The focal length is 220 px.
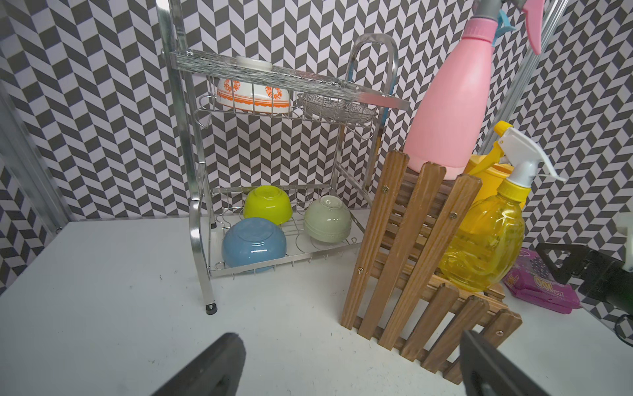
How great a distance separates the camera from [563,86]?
24.91 inches

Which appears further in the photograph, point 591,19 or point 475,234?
point 591,19

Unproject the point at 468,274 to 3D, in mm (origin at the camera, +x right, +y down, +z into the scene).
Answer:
(181, 79, 296)

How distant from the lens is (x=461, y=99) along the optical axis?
24.1cm

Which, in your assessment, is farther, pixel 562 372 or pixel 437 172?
pixel 562 372

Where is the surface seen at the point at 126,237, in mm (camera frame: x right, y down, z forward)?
(-438, 54, 466)

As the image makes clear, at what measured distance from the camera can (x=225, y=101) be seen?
1.080 ft

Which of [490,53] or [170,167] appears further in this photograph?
[170,167]

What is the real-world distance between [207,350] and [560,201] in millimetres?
929

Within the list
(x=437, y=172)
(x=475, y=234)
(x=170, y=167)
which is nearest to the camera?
(x=437, y=172)

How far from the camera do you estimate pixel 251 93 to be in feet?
1.06

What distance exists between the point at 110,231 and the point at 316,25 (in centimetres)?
60.2

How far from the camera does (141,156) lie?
490 millimetres

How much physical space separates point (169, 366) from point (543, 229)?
3.223 ft

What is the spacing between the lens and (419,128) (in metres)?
0.27

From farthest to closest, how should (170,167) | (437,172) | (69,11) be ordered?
1. (170,167)
2. (69,11)
3. (437,172)

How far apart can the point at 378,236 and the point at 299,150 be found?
39.0 centimetres

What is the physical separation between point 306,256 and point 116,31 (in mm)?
508

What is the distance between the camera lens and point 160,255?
0.44 metres

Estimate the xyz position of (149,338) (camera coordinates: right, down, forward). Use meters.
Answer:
(-0.268, 0.174, 0.320)

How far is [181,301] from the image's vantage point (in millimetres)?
371

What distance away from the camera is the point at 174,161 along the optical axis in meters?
0.51

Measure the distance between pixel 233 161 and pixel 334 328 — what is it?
1.413 feet
